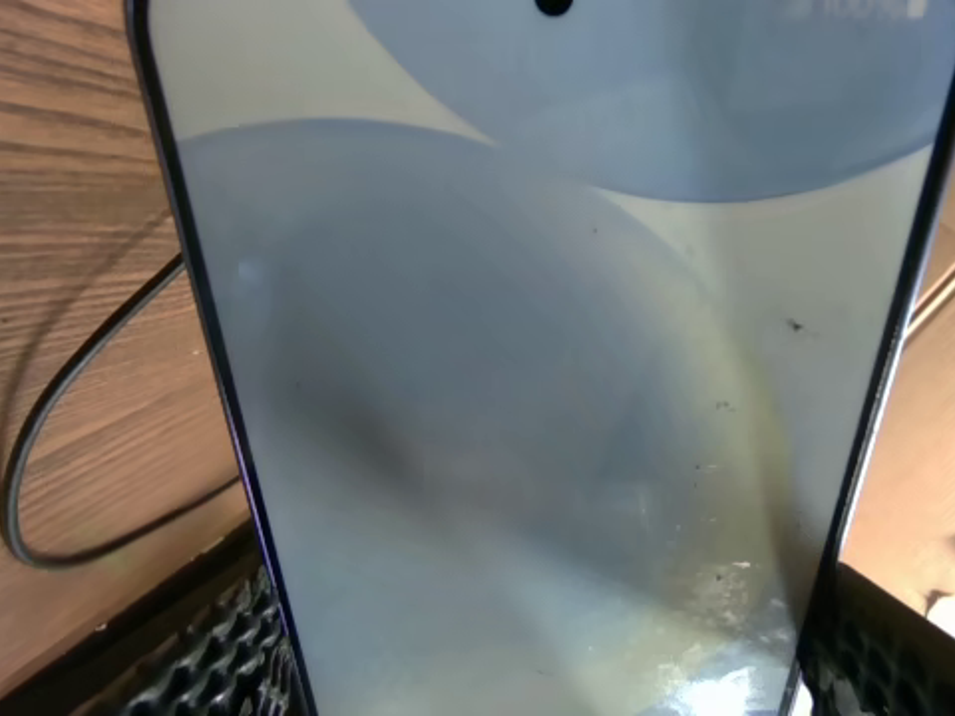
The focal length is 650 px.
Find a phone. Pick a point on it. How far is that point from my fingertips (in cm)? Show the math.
Where the fingertips would meet: at (552, 588), depth ≈ 9.5 cm
Phone: at (560, 211), depth ≈ 6.7 cm
Forward = object depth − fingertip depth = 6.7 − 9.5 = -2.8 cm
Right of the fingertips ≈ 0.1 cm
Down from the fingertips ≈ -4.9 cm
Total distance = √(forward² + right² + down²) = √((-2.8)² + 0.1² + (-4.9)²) = 5.6 cm
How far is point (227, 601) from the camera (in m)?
0.075
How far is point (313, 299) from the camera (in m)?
0.072
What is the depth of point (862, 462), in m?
0.079
